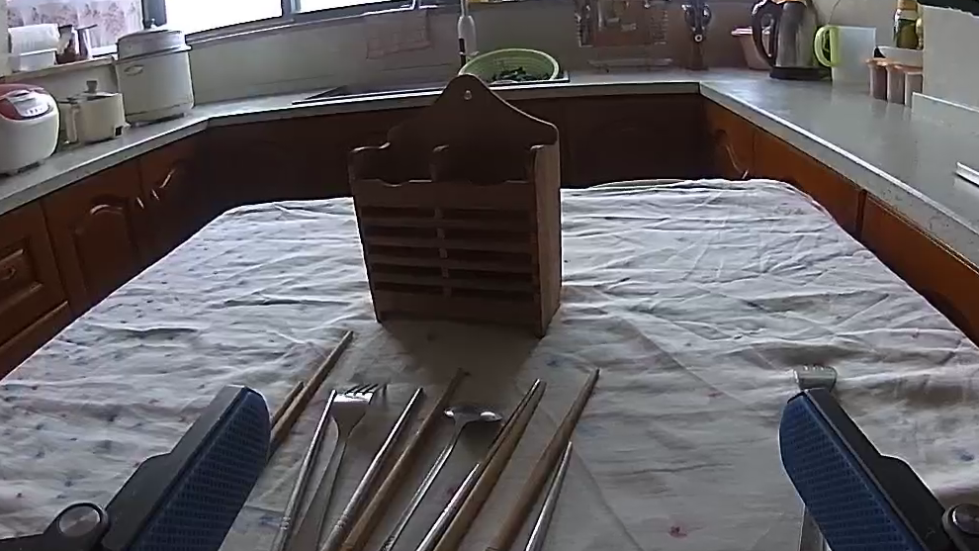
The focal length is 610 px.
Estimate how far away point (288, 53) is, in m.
2.177
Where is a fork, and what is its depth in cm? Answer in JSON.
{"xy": [328, 473], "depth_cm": 30.2}
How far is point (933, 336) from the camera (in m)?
0.372
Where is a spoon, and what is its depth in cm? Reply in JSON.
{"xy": [411, 512], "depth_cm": 27.5}
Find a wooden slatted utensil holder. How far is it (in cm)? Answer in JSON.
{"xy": [459, 237], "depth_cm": 44.5}
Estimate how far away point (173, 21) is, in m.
2.326
